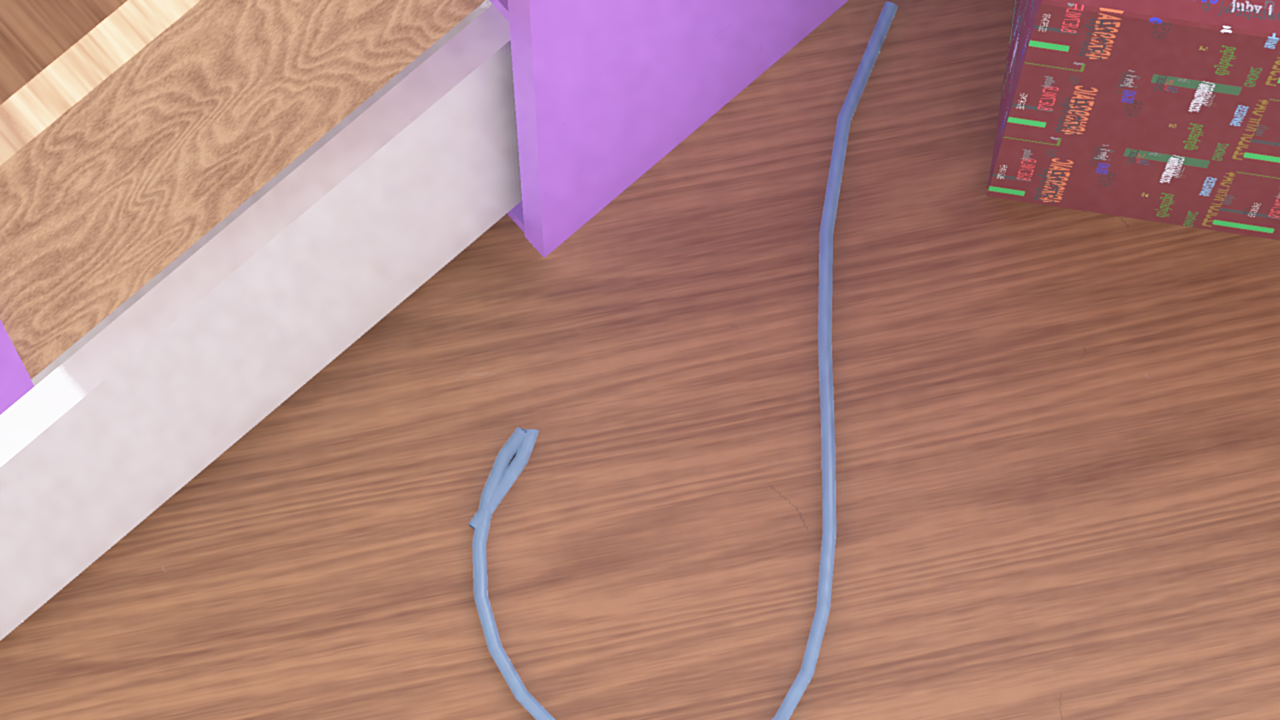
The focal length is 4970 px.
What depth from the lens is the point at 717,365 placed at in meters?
1.12

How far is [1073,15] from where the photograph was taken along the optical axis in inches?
38.96

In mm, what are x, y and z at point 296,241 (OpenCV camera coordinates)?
(-69, -24, 1006)

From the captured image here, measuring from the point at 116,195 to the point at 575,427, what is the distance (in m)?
0.25

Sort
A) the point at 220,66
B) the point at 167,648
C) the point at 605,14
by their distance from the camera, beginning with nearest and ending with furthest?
the point at 220,66
the point at 605,14
the point at 167,648

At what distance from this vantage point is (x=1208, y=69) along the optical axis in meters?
1.01

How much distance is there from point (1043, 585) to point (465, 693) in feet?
0.43

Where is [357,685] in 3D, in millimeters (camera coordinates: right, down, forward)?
(-63, 72, 1104)

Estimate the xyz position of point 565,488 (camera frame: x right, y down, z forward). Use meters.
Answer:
(-0.017, 0.029, 1.114)

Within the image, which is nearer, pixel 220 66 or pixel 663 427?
pixel 220 66

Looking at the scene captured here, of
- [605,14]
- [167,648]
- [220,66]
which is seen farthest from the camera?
[167,648]

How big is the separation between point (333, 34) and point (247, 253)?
95 mm

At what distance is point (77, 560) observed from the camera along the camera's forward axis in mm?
1091

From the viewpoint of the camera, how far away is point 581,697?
110.3cm

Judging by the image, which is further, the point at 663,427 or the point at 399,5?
the point at 663,427

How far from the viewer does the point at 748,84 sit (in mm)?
1135

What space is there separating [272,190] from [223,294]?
24mm

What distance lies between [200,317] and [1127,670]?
236mm

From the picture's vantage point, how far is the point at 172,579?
1.11 metres

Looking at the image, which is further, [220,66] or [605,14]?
[605,14]

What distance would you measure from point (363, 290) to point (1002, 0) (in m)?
0.17

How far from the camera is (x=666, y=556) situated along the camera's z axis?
1111 millimetres

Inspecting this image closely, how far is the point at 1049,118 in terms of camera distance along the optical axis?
1.06 meters
